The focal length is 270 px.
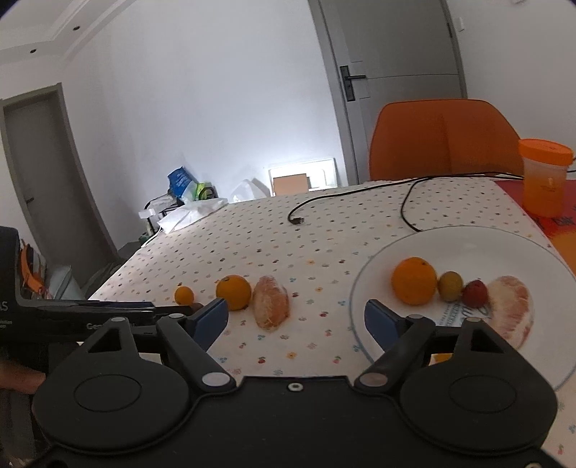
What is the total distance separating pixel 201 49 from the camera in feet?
4.79

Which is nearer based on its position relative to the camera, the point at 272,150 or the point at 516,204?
the point at 516,204

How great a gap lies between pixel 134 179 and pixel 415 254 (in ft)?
8.21

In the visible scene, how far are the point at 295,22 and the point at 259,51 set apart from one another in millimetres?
306

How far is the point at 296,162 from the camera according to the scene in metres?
1.76

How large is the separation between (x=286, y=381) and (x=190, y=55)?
209.9 centimetres

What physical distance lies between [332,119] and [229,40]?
89.9 centimetres

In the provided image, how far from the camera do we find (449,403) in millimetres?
43

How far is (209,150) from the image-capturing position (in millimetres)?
1847

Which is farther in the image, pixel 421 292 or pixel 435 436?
pixel 421 292

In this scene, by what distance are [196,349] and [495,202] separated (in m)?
0.46

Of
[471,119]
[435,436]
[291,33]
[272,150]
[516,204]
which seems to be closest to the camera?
[435,436]

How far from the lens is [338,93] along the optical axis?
1467 millimetres

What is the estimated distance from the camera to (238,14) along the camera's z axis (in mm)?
1295

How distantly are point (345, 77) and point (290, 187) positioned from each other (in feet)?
2.67

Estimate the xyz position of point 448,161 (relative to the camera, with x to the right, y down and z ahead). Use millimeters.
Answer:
(427, -215, 645)

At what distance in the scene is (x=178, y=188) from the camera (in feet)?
5.89

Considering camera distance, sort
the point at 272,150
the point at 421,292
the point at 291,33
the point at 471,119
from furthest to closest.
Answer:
1. the point at 272,150
2. the point at 291,33
3. the point at 471,119
4. the point at 421,292

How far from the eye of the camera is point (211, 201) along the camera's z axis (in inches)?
23.66

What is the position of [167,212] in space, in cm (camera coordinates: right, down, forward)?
(-103.5, -20.8, 200.3)

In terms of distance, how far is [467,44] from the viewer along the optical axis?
3.253ft

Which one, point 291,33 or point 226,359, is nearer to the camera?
point 226,359

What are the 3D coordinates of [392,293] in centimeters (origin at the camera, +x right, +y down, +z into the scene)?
(8.6, 4.9, 22.4)
